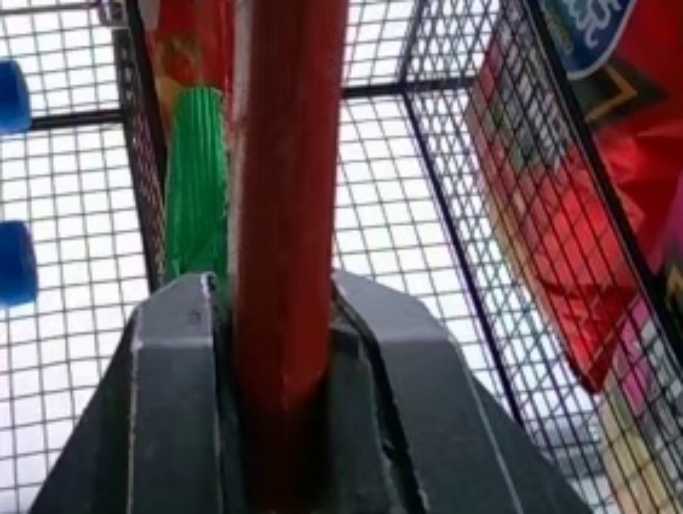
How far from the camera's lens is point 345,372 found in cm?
7.8

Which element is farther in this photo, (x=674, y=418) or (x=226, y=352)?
(x=674, y=418)

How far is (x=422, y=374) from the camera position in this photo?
0.077 meters

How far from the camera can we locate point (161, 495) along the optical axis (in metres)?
0.063

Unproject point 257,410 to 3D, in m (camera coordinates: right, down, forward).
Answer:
(-0.007, 0.012, 0.075)

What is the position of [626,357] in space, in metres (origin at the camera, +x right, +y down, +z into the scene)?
(0.086, 0.031, 0.318)

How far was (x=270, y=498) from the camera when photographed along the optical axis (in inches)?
3.06

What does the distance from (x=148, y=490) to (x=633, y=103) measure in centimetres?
26.5

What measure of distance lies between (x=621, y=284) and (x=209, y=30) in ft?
0.483

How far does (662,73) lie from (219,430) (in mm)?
254

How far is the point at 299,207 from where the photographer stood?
0.068 m

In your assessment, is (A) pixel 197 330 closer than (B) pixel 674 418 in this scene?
Yes

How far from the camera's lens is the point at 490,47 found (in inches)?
15.03

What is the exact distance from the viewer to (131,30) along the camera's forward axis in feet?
1.000

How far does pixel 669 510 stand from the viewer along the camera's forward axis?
1.015 feet

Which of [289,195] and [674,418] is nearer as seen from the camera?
[289,195]

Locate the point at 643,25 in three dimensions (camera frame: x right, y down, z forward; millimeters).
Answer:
(88, -69, 300)

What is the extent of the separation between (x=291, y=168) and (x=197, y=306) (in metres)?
0.021

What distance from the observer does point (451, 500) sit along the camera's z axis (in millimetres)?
66

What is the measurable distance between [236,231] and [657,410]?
254mm
